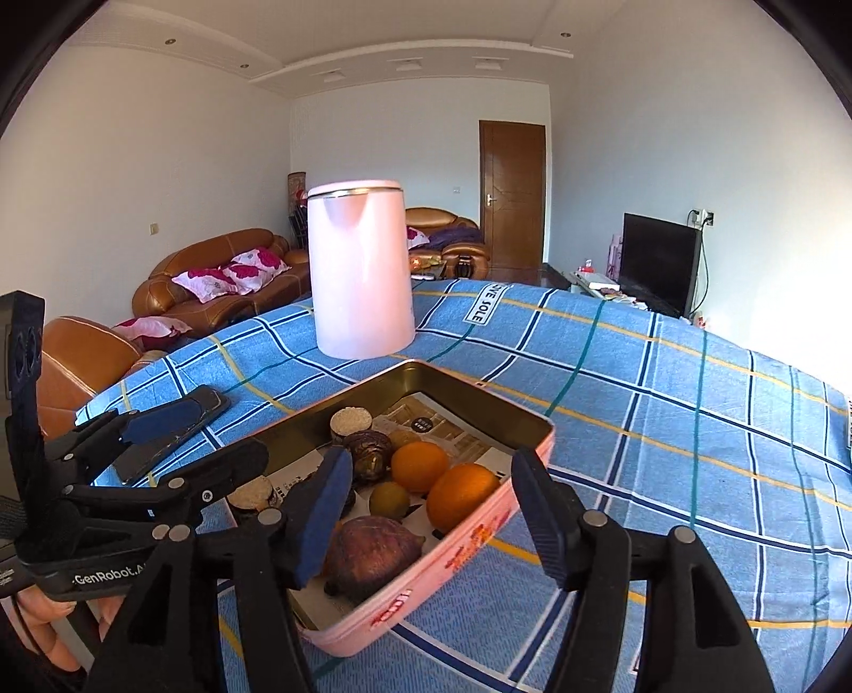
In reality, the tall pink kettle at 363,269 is 123mm wide.
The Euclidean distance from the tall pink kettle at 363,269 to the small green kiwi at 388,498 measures 261mm.
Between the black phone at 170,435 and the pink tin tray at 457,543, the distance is 295mm.
